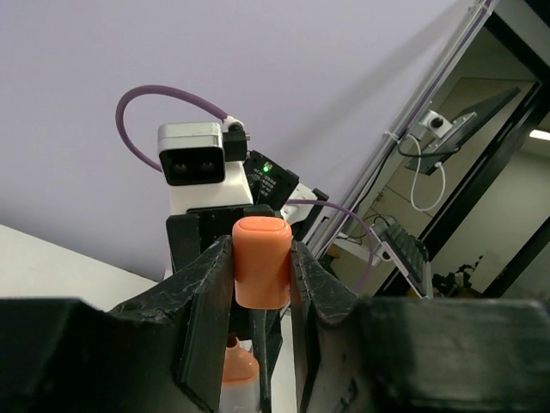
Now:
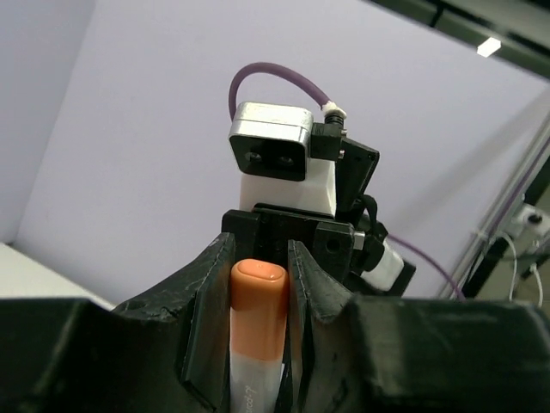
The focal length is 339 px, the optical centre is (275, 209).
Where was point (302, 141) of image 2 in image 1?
moved
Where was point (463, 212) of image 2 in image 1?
[379, 115]
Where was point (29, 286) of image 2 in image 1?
out of view
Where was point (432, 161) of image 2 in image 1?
[358, 59]
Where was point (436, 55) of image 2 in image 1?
out of view
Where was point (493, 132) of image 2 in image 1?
[415, 34]
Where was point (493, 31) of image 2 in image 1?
out of view
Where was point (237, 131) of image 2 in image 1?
moved
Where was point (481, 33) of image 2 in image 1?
out of view
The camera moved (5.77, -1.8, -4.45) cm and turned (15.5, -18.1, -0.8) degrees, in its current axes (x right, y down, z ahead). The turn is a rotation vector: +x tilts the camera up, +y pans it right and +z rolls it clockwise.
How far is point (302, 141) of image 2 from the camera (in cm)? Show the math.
Match in image 1: it moved, so can't triangulate
Estimated depth ≈ 16.7 cm
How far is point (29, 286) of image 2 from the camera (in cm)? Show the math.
Match in image 1: out of view, so can't triangulate
Estimated depth ≈ 68.8 cm
